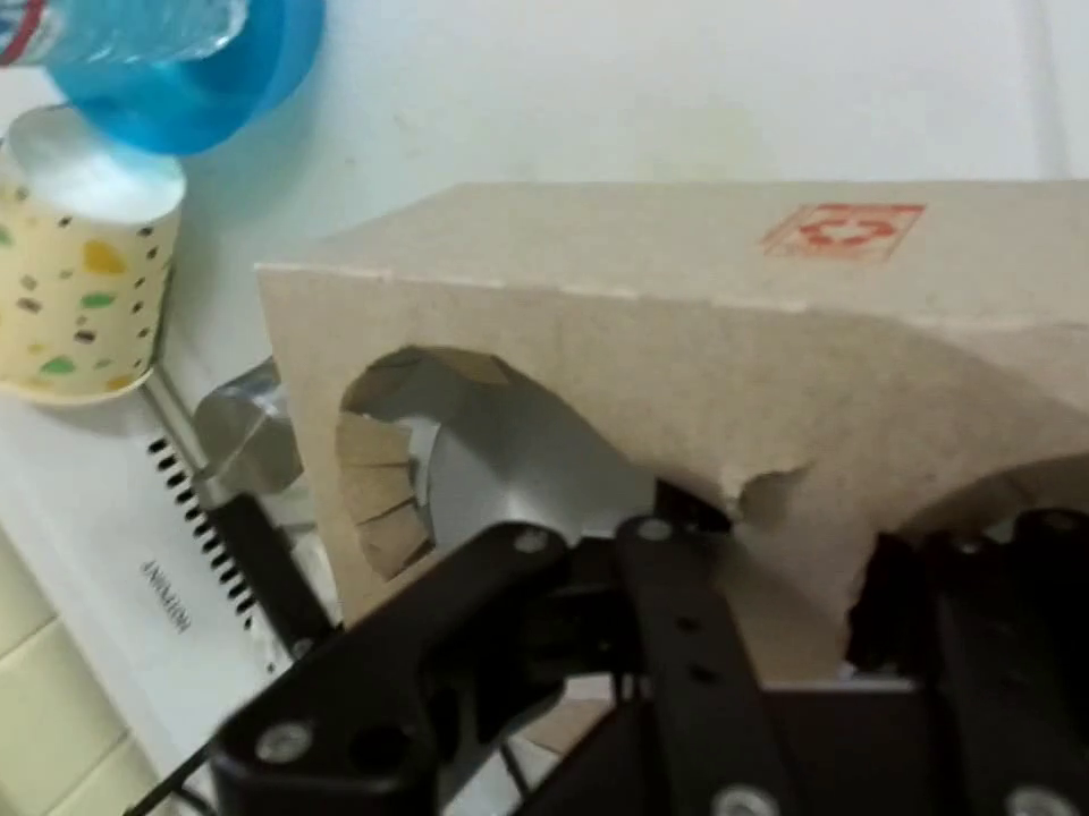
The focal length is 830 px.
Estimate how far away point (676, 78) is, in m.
0.287
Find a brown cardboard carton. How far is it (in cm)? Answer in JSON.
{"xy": [902, 358], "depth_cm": 10.8}
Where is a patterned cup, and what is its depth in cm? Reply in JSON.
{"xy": [50, 304], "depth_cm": 32.2}
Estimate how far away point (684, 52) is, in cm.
28.3
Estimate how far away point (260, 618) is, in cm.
47.6
